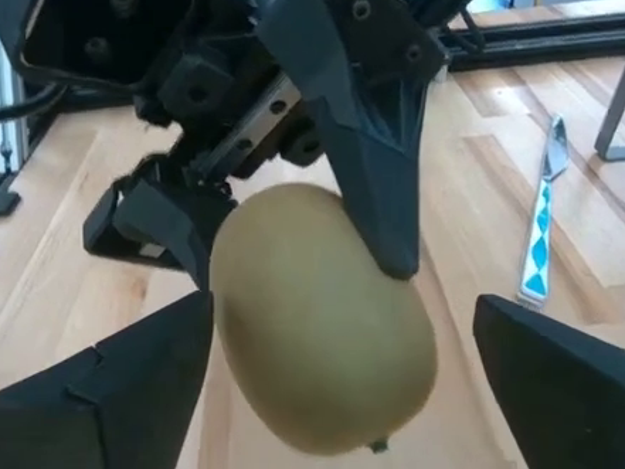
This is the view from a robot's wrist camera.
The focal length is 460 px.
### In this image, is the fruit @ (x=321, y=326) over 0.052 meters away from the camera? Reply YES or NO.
YES

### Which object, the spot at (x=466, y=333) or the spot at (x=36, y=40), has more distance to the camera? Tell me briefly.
I think the spot at (x=466, y=333).

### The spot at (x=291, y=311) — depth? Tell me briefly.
0.097 meters or so.

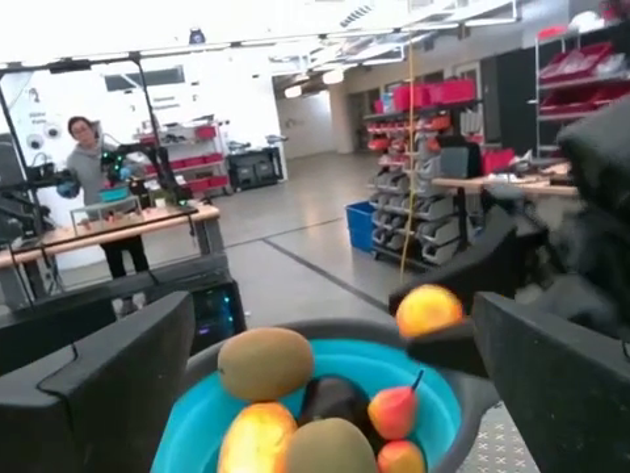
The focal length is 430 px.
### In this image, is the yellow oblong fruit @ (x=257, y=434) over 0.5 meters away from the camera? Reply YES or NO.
NO

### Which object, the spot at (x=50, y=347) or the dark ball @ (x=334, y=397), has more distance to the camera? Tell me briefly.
I think the spot at (x=50, y=347).

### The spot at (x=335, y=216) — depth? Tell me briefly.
5.149 meters or so.

